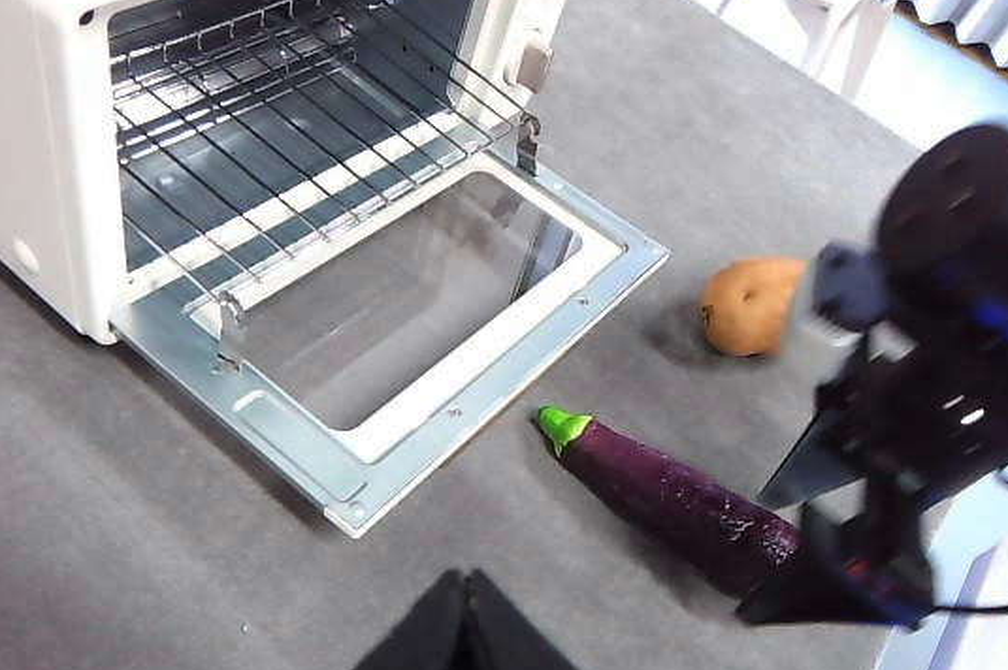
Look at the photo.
**Would the NumPy slice img[:, img.shape[1] // 2:] include the potato?**
yes

**Does the potato lie within pixel columns 0 to width / 2?**
no

**Would the centre of the photo get closer to the eggplant if the eggplant were nudged slightly rightward?**
no

**Turning the image 90 degrees clockwise, in which half would the eggplant land, top or bottom?**
bottom

